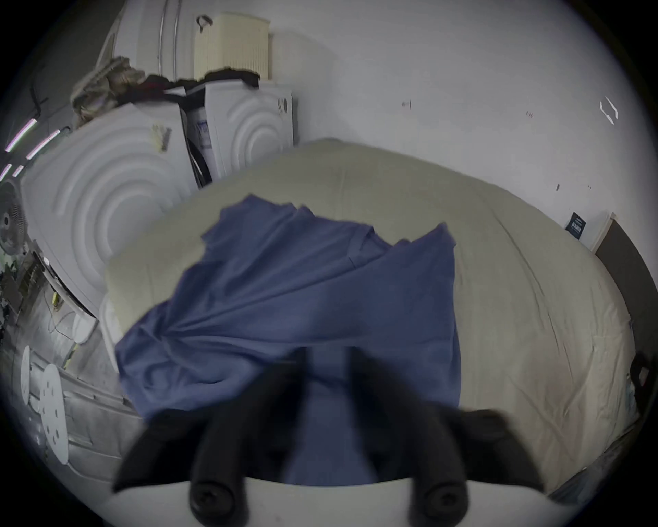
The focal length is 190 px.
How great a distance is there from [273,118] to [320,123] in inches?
14.99

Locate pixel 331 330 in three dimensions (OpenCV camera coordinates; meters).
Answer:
(0.003, 0.072, 0.202)

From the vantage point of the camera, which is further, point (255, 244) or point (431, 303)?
point (255, 244)

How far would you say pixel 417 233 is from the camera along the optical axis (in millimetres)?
351

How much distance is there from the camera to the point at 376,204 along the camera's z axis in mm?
410

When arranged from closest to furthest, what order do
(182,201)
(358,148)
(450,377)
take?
(450,377), (182,201), (358,148)

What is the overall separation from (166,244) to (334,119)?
1125 mm

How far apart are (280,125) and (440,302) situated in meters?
1.060

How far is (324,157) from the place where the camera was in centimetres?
61.1

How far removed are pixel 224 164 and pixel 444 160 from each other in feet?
3.569

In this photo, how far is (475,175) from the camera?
805mm

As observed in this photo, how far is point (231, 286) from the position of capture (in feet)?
0.770

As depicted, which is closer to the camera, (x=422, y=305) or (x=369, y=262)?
(x=422, y=305)

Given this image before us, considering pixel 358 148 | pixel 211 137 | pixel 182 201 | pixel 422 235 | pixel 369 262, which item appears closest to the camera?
pixel 369 262

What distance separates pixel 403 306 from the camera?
22.9 centimetres

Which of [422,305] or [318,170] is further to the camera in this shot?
[318,170]

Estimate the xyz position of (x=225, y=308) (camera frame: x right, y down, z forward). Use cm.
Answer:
(-12.7, 5.4, 21.3)

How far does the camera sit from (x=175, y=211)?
390mm

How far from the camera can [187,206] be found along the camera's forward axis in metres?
0.402

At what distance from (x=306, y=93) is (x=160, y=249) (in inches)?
47.71

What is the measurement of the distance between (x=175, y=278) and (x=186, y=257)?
0.045 m

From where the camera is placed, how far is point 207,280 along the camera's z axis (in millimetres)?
239

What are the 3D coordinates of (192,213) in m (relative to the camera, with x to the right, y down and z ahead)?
(-0.323, -0.120, 0.380)
